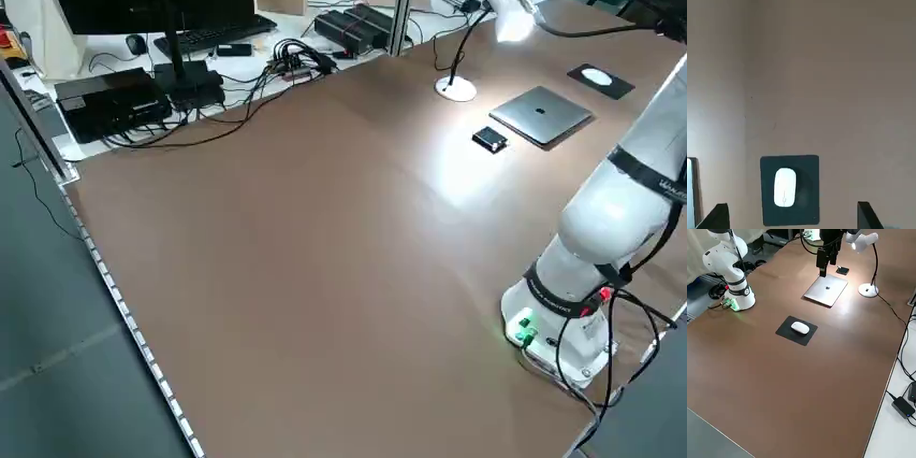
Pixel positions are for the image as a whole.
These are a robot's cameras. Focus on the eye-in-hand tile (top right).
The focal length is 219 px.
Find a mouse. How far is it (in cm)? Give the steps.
Position in the image: (784, 186)
Endpoints: (784, 206), (785, 168)
Span in pixels = sqrt((785 - 784)^2 + (206 - 168)^2) = 38 px
True span ≈ 11.0 cm
Depth = focal length * true span / span in pixels = 219 * 11.0 / 38 = 63.4 cm
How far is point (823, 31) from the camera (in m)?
0.57
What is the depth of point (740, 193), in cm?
61.4
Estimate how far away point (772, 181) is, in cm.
61.3
